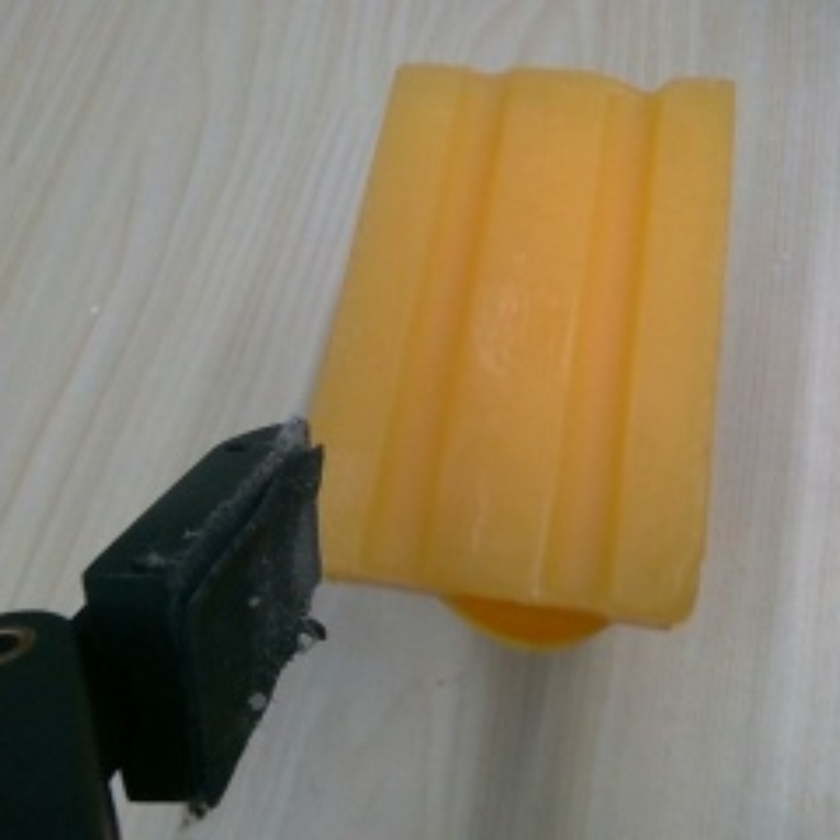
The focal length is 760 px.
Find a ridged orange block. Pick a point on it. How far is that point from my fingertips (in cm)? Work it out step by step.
Where the fingertips would meet: at (590, 470), depth ≈ 11.4 cm
Ridged orange block: at (516, 393), depth ≈ 13.1 cm
Ahead = object depth − fingertip depth = 13.1 − 11.4 = 1.7 cm
Right of the fingertips ≈ -1.1 cm
Down from the fingertips ≈ -1.2 cm
Distance = √(ahead² + right² + down²) = √(1.7² + (-1.1)² + (-1.2)²) = 2.4 cm
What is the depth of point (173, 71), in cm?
28.0
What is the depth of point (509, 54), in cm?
26.9
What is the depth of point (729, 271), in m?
0.234
